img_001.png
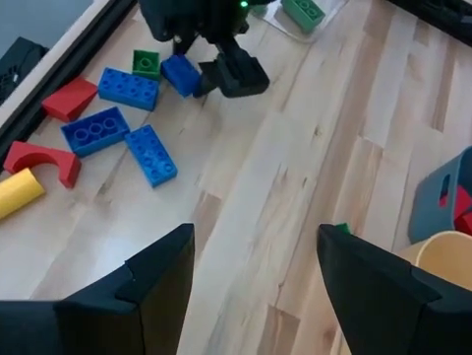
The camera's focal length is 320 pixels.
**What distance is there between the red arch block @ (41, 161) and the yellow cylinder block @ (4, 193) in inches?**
2.0

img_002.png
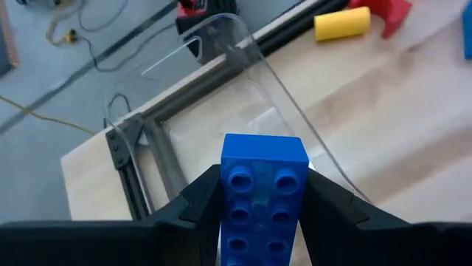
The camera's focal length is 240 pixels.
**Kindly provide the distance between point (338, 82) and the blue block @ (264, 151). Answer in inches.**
9.4

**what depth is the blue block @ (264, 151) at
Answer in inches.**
3.5

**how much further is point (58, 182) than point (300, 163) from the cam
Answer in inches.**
55.0

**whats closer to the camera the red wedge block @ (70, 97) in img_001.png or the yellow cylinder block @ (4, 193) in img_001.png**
yellow cylinder block

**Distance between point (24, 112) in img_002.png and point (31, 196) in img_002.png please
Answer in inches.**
26.5

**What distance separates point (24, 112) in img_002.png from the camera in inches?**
69.4

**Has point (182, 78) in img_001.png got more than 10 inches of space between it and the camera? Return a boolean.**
true

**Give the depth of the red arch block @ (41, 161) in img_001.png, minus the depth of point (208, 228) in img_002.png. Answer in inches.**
10.2

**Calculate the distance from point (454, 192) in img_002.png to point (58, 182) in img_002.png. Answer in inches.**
72.7

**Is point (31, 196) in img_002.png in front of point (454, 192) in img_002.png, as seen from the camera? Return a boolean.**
false

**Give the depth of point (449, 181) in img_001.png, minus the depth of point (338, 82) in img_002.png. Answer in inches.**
3.4

